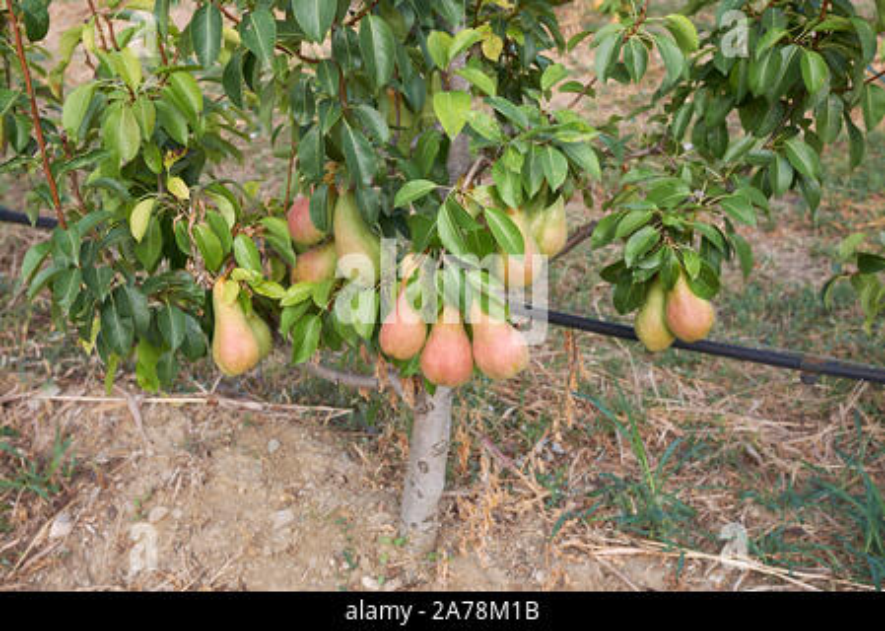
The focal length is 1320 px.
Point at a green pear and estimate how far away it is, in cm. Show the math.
Pixel: (355, 243)
Opposite edges: (341, 196), (367, 284)
Apparent size = √((367 − 341)² + (284 − 196)²) = 92 px
Real size ≈ 10.1 cm
Distance = focal length × real size ÷ apparent size = 1320 × 10.1 ÷ 92 = 144.9 cm
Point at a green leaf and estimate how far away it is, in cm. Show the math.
Pixel: (377, 50)
Opposite edges: (371, 16), (383, 85)
Apparent size = √((383 − 371)² + (85 − 16)²) = 70 px
Real size ≈ 6.9 cm
Distance = focal length × real size ÷ apparent size = 1320 × 6.9 ÷ 70 = 130.1 cm
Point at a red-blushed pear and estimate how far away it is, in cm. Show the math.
Pixel: (231, 334)
Opposite edges: (219, 279), (241, 373)
Apparent size = √((241 − 219)² + (373 − 279)²) = 97 px
Real size ≈ 10.8 cm
Distance = focal length × real size ÷ apparent size = 1320 × 10.8 ÷ 97 = 147.0 cm
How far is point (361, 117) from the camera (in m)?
1.367
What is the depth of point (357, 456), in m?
2.119
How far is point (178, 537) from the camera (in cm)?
196.7
